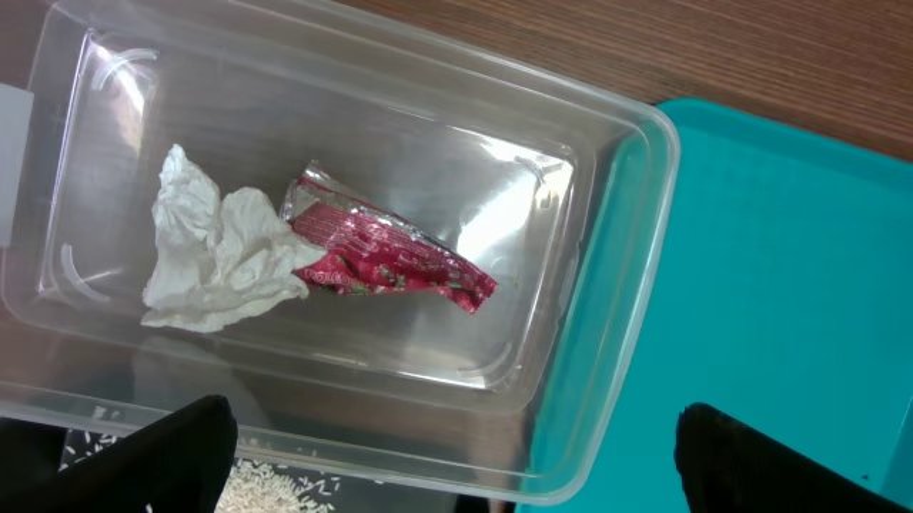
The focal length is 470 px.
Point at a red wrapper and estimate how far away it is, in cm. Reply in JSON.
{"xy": [385, 258], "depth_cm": 25.9}
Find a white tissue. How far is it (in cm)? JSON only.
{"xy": [233, 251], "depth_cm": 23.8}
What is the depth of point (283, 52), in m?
0.267
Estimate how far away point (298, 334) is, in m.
0.293
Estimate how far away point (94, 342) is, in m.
0.276
